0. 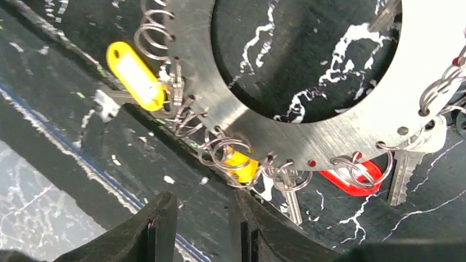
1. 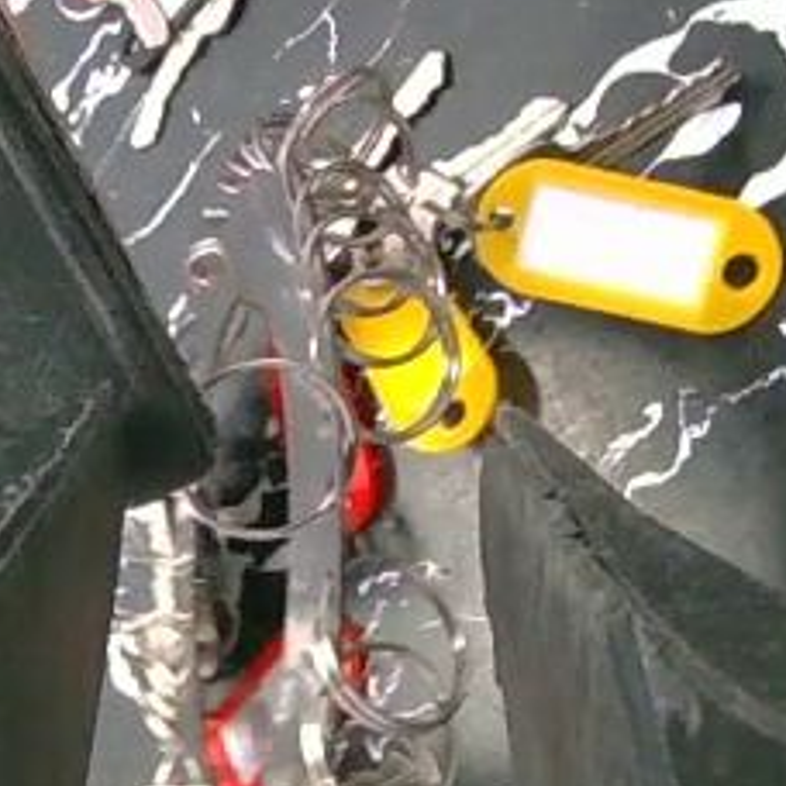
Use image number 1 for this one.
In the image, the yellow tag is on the right.
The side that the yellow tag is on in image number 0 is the left.
